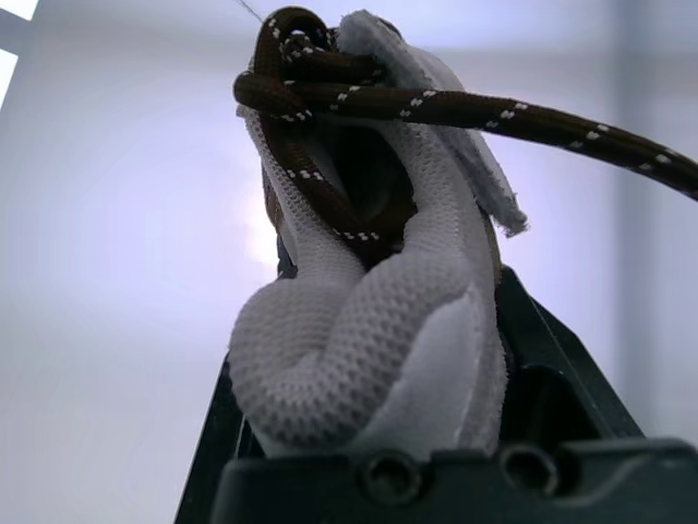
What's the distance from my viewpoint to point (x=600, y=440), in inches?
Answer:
2.4
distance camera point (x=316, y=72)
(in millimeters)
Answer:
73
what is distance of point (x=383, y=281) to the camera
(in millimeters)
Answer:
62
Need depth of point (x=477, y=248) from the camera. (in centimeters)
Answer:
6.7
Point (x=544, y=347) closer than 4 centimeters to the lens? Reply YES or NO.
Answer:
NO
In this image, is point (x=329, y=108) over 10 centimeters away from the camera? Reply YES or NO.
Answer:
NO
